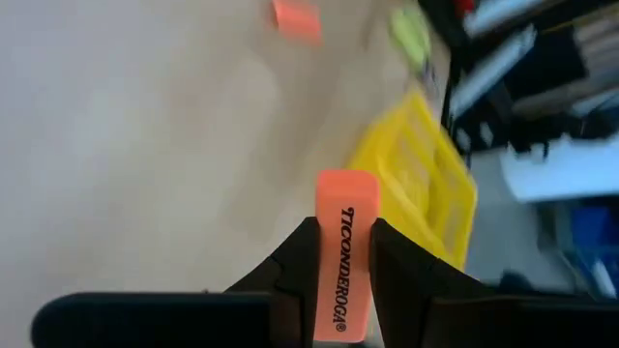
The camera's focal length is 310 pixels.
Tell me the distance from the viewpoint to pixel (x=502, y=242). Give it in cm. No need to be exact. 262 centimetres
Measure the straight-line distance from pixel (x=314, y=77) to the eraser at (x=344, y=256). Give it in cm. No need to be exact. 24 centimetres
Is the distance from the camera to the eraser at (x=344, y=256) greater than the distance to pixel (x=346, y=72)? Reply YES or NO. NO
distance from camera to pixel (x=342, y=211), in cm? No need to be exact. 10 centimetres
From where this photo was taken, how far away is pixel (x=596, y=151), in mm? 2622 millimetres
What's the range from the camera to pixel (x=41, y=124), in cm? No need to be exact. 16 centimetres
